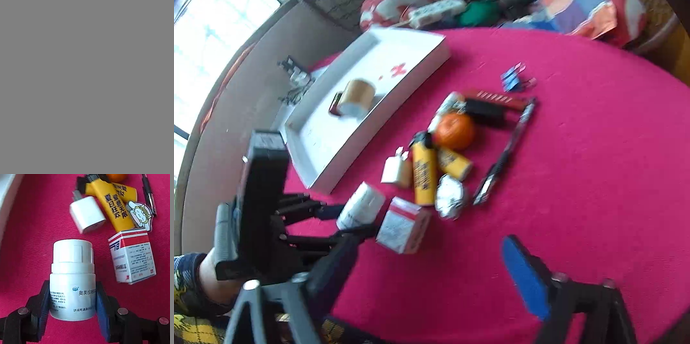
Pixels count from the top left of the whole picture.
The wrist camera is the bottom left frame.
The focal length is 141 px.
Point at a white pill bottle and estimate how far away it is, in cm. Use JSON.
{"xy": [72, 278], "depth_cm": 9.2}
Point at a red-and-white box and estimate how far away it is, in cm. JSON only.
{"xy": [133, 257], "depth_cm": 11.9}
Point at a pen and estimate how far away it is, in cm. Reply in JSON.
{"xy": [146, 187], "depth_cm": 16.4}
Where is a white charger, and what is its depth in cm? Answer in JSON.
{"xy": [87, 214], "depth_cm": 12.8}
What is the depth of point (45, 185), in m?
0.154
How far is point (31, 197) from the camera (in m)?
0.150
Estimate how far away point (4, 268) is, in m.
0.134
